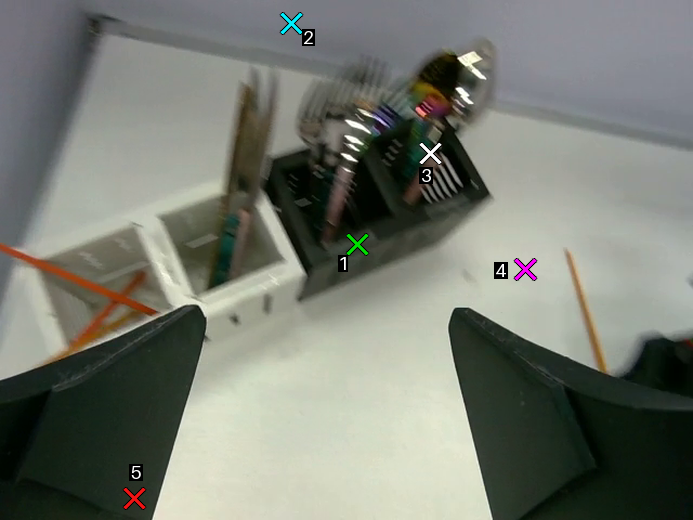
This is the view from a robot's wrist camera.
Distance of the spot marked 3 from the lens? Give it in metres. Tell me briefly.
0.413 metres from the camera.
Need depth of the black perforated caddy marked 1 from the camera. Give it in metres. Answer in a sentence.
The depth is 0.354 metres.
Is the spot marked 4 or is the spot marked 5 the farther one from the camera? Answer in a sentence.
The spot marked 4 is more distant.
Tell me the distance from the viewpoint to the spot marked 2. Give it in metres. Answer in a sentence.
It's 0.534 metres away.
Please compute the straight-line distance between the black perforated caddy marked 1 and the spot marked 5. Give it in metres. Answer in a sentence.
That's roughly 0.270 metres.
